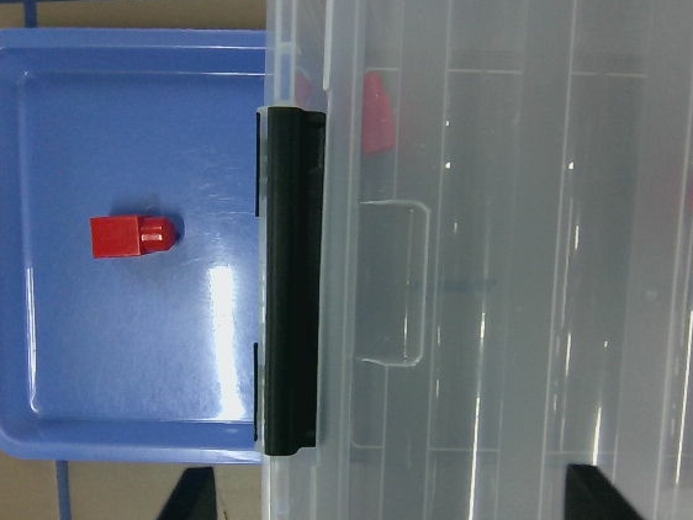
**Question:** For this image, determine the depth of the red block at pixel [132, 235]. Roughly is fine.
**Answer:** About 43 cm.

**Question:** Quick one: depth of point [56, 171]? Roughly is fine.
**Answer:** About 46 cm.

**Question:** In three-dimensional space, how far apart are the red block at pixel [132, 235] and point [54, 22]? Roughly is fine.
**Answer:** About 19 cm.

**Question:** Guess how far point [54, 22] is from the lens. Roughly is fine.
**Answer:** About 46 cm.

**Question:** What's the spatial distance between point [151, 272] and point [56, 171]? Roughly is fine.
**Answer:** About 11 cm.

**Question:** Please report the distance between the lens and point [195, 387]. Roughly is fine.
**Answer:** About 47 cm.

